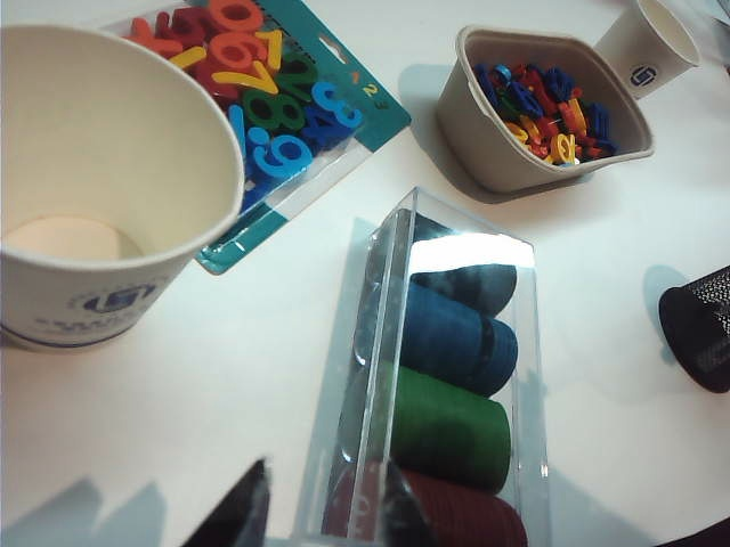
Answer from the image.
Question: Give me the depth of the case at x=445, y=377.
Answer: Around 0.217 meters.

Question: Give me the depth of the point at x=294, y=135.
Answer: Around 0.264 meters.

Question: Give me the depth of the point at x=275, y=181.
Answer: Around 0.242 meters.

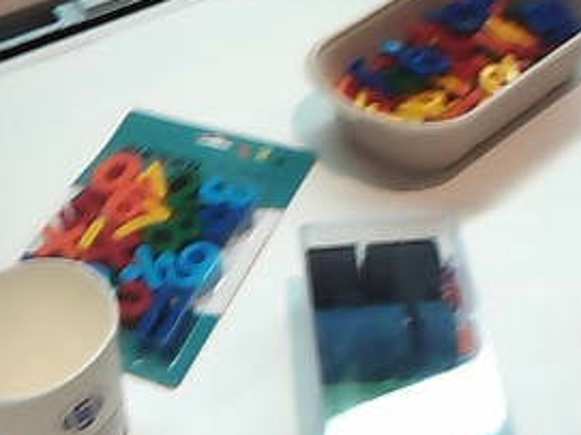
Question: Give me the depth of the paper cup at x=35, y=367.
Answer: Around 0.443 meters.

Question: Give me the depth of the point at x=301, y=39.
Answer: Around 0.659 meters.

Question: Give me the depth of the point at x=254, y=416.
Answer: Around 0.450 meters.

